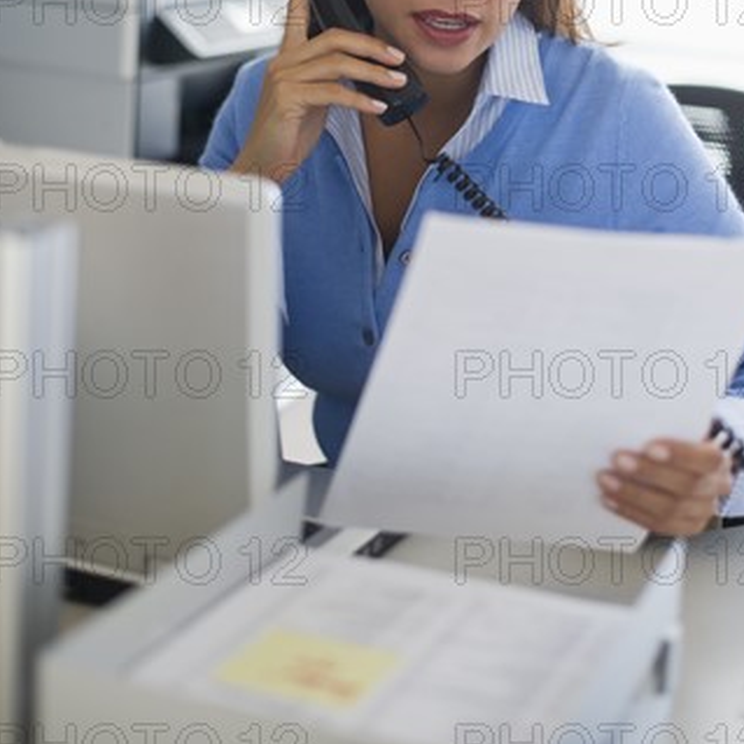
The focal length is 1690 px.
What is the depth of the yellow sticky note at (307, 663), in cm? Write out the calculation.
Endpoints: (235, 655), (378, 683)
Actual span ≈ 7.7 cm
Span in the image = √((378 − 235)² + (683 − 655)²) = 146 px
Distance from the camera = focal length × actual span ÷ span in the image = 1690 × 7.7 ÷ 146 = 89.1 cm
